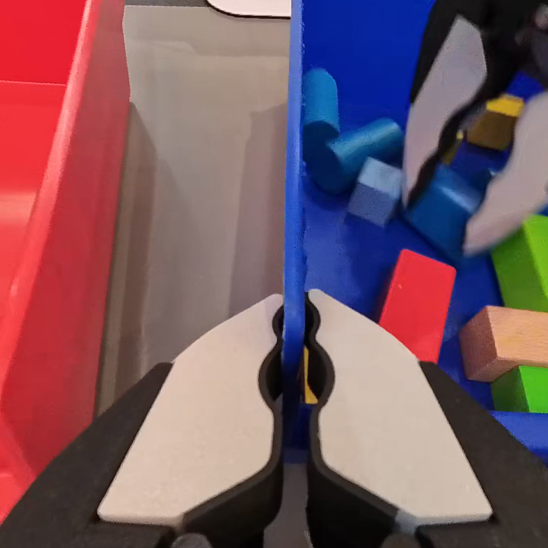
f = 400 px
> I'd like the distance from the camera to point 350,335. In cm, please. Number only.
10.2
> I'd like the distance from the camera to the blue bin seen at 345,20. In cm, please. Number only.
29.6
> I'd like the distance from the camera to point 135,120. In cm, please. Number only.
30.0
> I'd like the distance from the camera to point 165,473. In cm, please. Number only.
6.6
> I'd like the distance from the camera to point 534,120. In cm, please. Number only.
17.5
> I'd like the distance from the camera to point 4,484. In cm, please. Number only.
11.1
